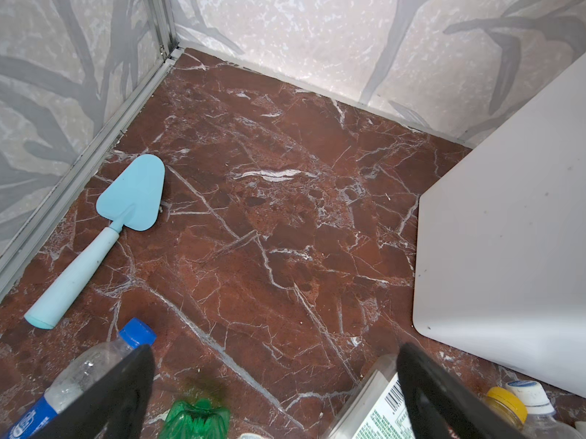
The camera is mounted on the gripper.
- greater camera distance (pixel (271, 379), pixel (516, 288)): Pixel (271, 379)
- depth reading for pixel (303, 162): 38 cm
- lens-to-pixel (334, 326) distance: 29 cm
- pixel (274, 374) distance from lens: 26 cm
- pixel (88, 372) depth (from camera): 19 cm
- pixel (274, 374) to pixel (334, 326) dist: 8 cm
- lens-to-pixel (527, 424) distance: 26 cm
